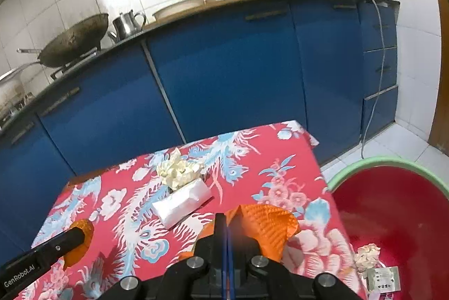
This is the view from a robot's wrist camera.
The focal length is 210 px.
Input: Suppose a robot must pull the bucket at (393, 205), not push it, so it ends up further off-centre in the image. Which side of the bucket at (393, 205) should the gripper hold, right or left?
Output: right
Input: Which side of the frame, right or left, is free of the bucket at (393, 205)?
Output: left
